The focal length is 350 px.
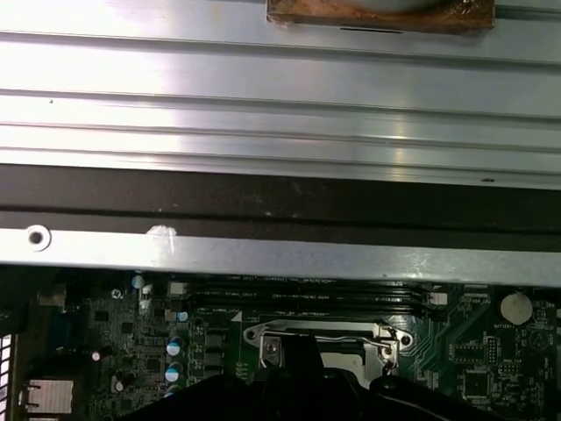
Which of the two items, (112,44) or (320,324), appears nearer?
(320,324)

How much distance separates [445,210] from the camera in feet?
0.21

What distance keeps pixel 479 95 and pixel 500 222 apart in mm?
227

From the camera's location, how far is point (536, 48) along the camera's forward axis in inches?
9.74

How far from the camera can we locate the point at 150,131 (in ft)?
0.79

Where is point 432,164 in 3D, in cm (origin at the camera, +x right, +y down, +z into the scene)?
(11.0, -3.5, 24.7)

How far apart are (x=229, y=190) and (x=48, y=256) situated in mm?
36

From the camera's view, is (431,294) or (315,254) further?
(431,294)

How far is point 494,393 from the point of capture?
21.2 centimetres

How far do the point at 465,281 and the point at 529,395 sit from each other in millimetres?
214

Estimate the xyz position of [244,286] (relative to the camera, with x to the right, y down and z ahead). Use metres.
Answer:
(-0.020, 0.043, 0.209)

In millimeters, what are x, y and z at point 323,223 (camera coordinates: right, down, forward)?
(8, 2, 64)

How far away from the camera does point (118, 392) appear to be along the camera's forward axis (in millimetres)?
204

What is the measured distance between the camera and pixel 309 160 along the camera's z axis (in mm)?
246

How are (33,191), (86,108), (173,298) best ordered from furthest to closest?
(86,108) > (173,298) > (33,191)

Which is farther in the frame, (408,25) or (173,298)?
(408,25)

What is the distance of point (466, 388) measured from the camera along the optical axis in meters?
0.21

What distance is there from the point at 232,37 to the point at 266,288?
173 mm

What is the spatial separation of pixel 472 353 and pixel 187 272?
0.704 ft

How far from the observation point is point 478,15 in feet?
0.79

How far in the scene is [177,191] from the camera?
0.06 metres

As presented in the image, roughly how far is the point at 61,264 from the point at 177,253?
0.85 inches

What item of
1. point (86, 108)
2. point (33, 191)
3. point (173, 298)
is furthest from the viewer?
point (86, 108)
